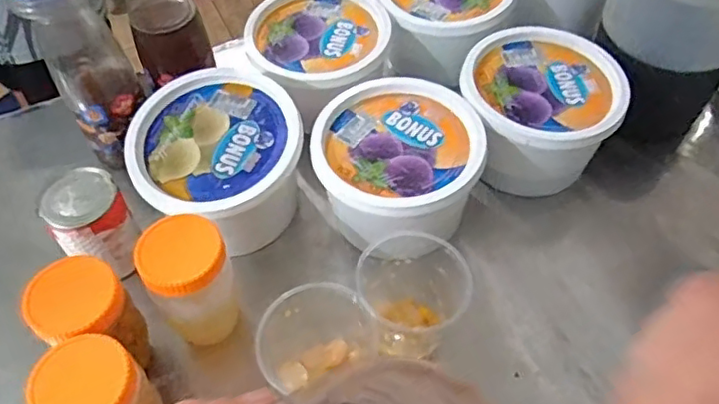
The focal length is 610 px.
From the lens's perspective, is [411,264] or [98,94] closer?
[411,264]

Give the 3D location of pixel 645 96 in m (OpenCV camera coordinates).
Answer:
(0.348, -0.128, 0.741)

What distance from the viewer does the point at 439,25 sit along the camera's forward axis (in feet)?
2.41

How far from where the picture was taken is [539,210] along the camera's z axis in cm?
70.5

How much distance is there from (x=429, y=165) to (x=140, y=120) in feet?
0.98

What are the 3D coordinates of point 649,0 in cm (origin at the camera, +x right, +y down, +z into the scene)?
(29.0, -20.1, 60.9)

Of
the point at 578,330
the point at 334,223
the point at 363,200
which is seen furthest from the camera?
the point at 334,223

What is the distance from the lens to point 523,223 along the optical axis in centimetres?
69.3

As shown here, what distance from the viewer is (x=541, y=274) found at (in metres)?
0.67

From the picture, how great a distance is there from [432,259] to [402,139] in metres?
0.15

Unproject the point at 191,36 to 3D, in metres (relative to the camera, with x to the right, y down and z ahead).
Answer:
(-0.186, -0.183, 0.675)

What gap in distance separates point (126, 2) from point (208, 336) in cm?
34.3

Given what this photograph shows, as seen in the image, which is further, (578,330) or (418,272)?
(578,330)

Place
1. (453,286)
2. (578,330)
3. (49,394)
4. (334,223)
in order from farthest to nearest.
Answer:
(334,223)
(578,330)
(453,286)
(49,394)

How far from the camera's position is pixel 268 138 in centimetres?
61.3

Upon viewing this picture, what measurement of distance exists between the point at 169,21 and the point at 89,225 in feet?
0.75

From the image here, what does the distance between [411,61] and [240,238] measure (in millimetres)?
339

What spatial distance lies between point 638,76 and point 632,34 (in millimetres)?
104

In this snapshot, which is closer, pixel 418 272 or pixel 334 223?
pixel 418 272

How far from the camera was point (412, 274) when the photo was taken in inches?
21.54

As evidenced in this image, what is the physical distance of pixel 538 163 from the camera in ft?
2.12

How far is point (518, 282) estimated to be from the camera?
655 millimetres

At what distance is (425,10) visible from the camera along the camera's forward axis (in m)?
0.75
